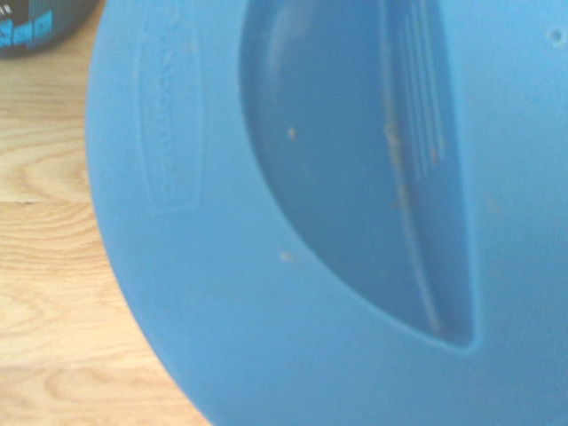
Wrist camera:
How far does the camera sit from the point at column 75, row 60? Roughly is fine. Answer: 35 centimeters.
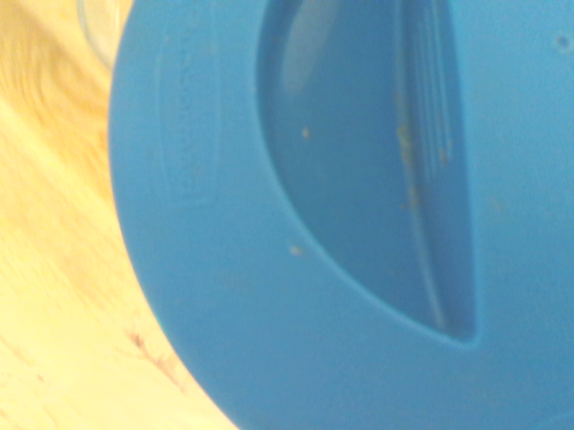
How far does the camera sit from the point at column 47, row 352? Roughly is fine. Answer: 36 centimeters.
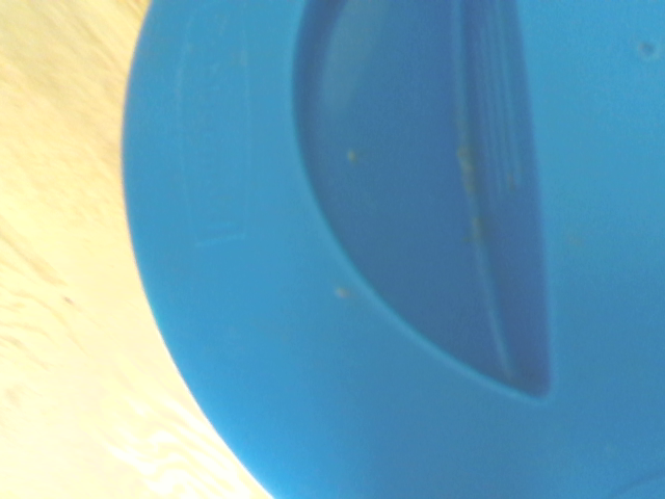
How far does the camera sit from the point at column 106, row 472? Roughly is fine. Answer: 36 centimeters.
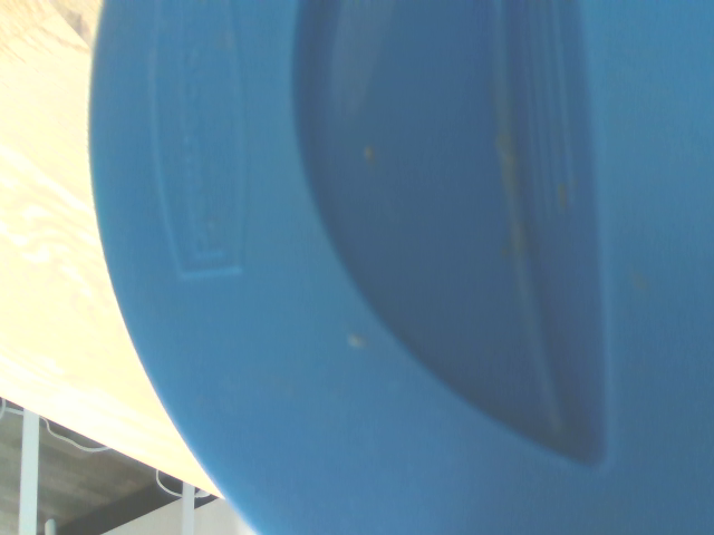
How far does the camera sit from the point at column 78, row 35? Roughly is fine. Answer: 29 centimeters.
